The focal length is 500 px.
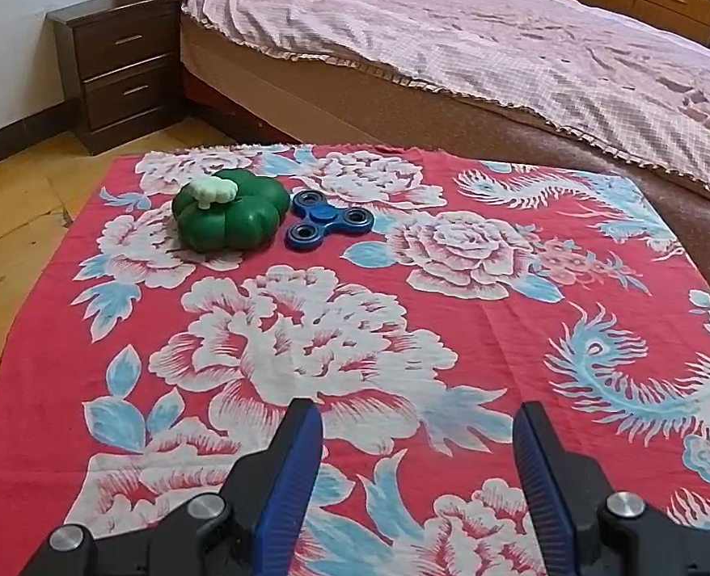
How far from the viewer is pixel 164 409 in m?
0.264

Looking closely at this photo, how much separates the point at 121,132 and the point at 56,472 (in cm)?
165.6

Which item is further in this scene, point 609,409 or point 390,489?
point 609,409

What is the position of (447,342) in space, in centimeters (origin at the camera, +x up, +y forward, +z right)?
(-3.5, 30.9, 5.8)

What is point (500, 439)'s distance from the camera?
257 mm

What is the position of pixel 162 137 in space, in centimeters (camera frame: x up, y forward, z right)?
(53.1, 164.1, -70.6)

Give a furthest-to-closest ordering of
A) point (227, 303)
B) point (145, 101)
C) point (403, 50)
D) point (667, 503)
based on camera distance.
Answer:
point (145, 101)
point (403, 50)
point (227, 303)
point (667, 503)

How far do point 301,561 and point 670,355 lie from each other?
0.280 m

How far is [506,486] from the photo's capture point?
236 millimetres

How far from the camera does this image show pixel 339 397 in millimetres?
277

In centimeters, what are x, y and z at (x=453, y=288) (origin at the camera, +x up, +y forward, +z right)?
(-0.1, 34.7, 6.9)

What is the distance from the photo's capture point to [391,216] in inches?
16.11

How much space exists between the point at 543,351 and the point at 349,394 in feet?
0.423

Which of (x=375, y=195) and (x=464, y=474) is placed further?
(x=375, y=195)

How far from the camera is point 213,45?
1.394 m

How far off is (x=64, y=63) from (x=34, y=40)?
0.638ft

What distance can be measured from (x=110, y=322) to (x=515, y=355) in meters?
0.269

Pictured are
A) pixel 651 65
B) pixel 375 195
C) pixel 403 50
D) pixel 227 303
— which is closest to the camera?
pixel 227 303

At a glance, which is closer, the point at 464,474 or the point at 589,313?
the point at 464,474

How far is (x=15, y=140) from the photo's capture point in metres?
1.567

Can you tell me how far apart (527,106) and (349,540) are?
855 mm

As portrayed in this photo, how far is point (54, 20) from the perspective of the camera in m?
1.320

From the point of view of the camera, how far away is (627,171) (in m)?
0.751
